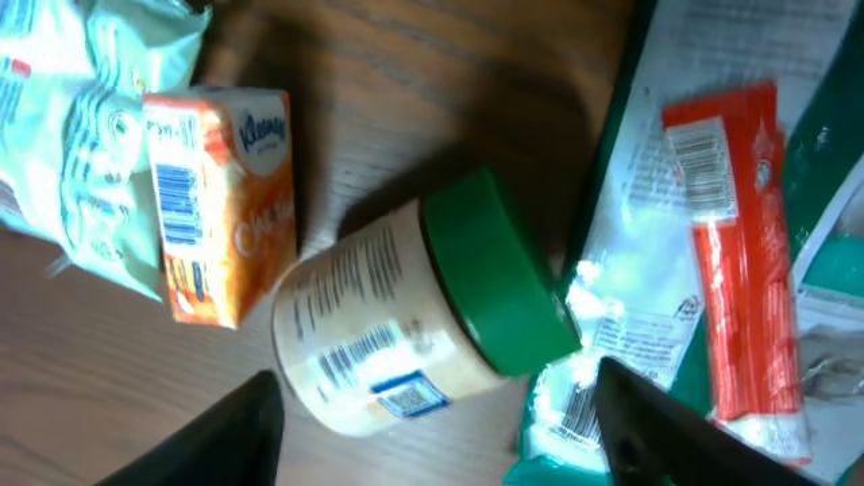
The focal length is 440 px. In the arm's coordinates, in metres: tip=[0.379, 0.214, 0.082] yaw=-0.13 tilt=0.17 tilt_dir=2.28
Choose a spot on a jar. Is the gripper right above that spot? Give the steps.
Jar: pixel (421, 315)
Going straight down, the gripper lands at: (438, 345)
Offset right in the picture ≈ -0.005 m
Offset up in the picture ≈ 0.008 m
Picture right, in the arm's axes = (cos(yaw), sin(yaw)) = (cos(-0.13), sin(-0.13)) = (0.992, -0.130)
Picture up, in the arm's axes = (-sin(yaw), cos(yaw)) = (0.130, 0.992)
Move = offset right * picture right + offset up * picture up = -0.005 * (0.992, -0.130) + 0.008 * (0.130, 0.992) = (-0.004, 0.009) m
Goal = tip + move = (0.379, 0.214) + (-0.004, 0.009) = (0.375, 0.223) m
Length of the move = sqrt((-0.004)^2 + 0.009^2) = 0.010 m
Lined up (within 0.02 m)? 0.010 < 0.02, so yes
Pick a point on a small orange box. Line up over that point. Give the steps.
Small orange box: pixel (218, 127)
Going straight down, the gripper lands at: (438, 345)
Offset right in the picture ≈ -0.064 m
Offset up in the picture ≈ 0.054 m
Picture right, in the arm's axes = (cos(yaw), sin(yaw)) = (cos(-0.13), sin(-0.13)) = (0.992, -0.130)
Picture up, in the arm's axes = (-sin(yaw), cos(yaw)) = (0.130, 0.992)
Move = offset right * picture right + offset up * picture up = -0.064 * (0.992, -0.130) + 0.054 * (0.130, 0.992) = (-0.056, 0.062) m
Goal = tip + move = (0.379, 0.214) + (-0.056, 0.062) = (0.323, 0.276) m
Length of the move = sqrt((-0.056)^2 + 0.062^2) = 0.084 m
Lined up to begin with (within 0.02 m)? 0.084 >= 0.02, so no
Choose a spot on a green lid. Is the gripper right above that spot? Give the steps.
Green lid: pixel (496, 274)
Going straight down, the gripper lands at: (438, 345)
Offset right in the picture ≈ 0.014 m
Offset up in the picture ≈ 0.020 m
Picture right, in the arm's axes = (cos(yaw), sin(yaw)) = (cos(-0.13), sin(-0.13)) = (0.992, -0.130)
Picture up, in the arm's axes = (-sin(yaw), cos(yaw)) = (0.130, 0.992)
Move = offset right * picture right + offset up * picture up = 0.014 * (0.992, -0.130) + 0.020 * (0.130, 0.992) = (0.016, 0.018) m
Goal = tip + move = (0.379, 0.214) + (0.016, 0.018) = (0.395, 0.232) m
Length of the move = sqrt(0.016^2 + 0.018^2) = 0.024 m
Lined up (within 0.02 m)? 0.024 >= 0.02, so no
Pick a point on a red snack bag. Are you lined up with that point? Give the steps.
Red snack bag: pixel (724, 135)
Going straight down, the gripper lands at: (438, 345)
Offset right in the picture ≈ 0.083 m
Offset up in the picture ≈ 0.052 m
Picture right, in the arm's axes = (cos(yaw), sin(yaw)) = (cos(-0.13), sin(-0.13)) = (0.992, -0.130)
Picture up, in the arm's axes = (-sin(yaw), cos(yaw)) = (0.130, 0.992)
Move = offset right * picture right + offset up * picture up = 0.083 * (0.992, -0.130) + 0.052 * (0.130, 0.992) = (0.089, 0.041) m
Goal = tip + move = (0.379, 0.214) + (0.089, 0.041) = (0.468, 0.255) m
Length of the move = sqrt(0.089^2 + 0.041^2) = 0.098 m
Lined up (within 0.02 m)? 0.098 >= 0.02, so no
